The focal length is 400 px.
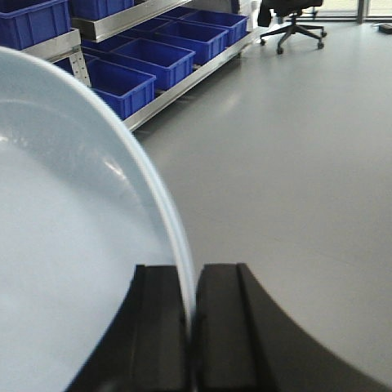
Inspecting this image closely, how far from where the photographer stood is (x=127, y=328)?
85 millimetres

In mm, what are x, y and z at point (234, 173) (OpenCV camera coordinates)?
(192, -114, 2040)

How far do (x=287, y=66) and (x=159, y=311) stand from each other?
3345 millimetres

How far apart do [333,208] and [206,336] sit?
170.4 centimetres

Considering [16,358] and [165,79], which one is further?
[165,79]

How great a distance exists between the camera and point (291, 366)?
0.230 feet

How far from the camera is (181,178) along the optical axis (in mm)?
2087

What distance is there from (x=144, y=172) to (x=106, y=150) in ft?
0.074

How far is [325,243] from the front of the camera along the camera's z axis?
1.538 m

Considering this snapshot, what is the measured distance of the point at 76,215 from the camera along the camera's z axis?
14.8cm

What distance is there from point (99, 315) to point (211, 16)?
3.774 metres

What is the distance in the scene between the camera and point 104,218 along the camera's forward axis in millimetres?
143

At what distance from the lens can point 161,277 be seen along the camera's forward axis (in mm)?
104

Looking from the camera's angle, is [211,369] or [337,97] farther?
[337,97]

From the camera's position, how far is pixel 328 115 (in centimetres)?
239.4

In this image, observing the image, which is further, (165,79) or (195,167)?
(165,79)

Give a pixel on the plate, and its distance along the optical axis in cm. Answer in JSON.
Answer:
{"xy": [27, 245], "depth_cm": 15.3}

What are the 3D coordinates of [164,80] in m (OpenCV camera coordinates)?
(-0.208, -0.768, 2.654)
